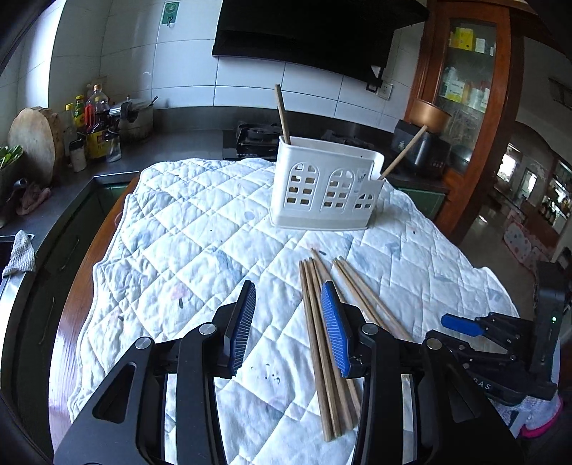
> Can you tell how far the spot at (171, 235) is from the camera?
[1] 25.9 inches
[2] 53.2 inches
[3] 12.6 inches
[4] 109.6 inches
[3]
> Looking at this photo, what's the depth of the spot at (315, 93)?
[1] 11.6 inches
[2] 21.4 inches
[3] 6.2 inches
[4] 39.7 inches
[4]
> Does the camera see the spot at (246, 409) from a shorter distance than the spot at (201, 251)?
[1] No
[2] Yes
[2]
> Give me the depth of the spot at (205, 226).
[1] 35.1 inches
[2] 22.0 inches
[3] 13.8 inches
[3]
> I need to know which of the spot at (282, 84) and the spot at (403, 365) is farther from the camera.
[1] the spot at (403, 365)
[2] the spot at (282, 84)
[2]
